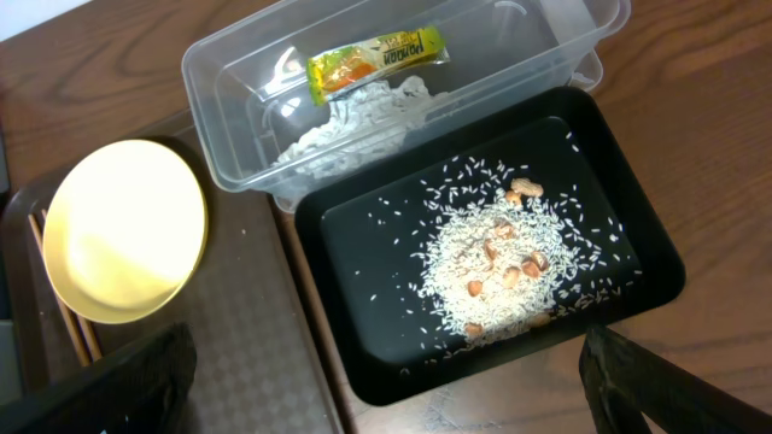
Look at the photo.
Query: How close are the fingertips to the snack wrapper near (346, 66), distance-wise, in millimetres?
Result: Approximately 324 mm.
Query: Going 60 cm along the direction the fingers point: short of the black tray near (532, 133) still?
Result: No.
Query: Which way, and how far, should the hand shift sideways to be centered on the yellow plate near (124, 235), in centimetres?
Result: Left 27 cm.
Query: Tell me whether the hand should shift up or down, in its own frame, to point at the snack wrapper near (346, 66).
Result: Up.
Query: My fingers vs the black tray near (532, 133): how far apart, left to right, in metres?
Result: Right 0.14 m.
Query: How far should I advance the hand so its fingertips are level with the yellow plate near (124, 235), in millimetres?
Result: Approximately 291 mm.
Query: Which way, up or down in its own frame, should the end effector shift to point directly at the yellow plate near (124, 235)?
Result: Down.
